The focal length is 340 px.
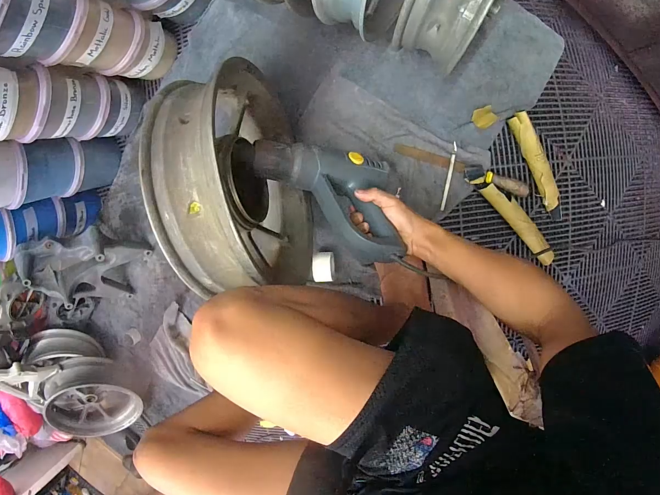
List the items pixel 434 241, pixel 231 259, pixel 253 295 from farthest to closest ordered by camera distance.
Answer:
1. pixel 434 241
2. pixel 231 259
3. pixel 253 295

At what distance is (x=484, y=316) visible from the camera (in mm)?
413

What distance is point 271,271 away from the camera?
55.3cm

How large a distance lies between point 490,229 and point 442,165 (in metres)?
0.178

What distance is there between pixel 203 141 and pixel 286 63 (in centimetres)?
40.3

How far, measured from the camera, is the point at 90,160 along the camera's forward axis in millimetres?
640

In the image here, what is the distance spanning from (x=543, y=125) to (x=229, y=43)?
711 millimetres

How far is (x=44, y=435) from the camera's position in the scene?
886 millimetres

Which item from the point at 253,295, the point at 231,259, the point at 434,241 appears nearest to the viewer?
the point at 253,295

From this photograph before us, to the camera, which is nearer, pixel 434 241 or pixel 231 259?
pixel 231 259

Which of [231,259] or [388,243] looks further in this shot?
[388,243]

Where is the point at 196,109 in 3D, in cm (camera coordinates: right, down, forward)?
(-15.8, -16.7, 35.9)

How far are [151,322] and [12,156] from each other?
1.982 ft

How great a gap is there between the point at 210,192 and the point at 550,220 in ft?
2.258

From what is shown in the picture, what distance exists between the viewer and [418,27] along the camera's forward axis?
1.254 feet

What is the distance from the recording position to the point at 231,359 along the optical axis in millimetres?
303

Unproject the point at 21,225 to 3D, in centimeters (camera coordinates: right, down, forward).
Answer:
(-68.4, -3.9, 51.9)

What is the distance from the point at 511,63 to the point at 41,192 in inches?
40.91

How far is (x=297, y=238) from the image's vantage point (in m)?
0.638

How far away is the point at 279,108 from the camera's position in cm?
66.1

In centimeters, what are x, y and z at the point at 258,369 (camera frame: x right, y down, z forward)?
(-6.5, 11.6, 29.9)

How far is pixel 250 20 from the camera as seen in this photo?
605 mm
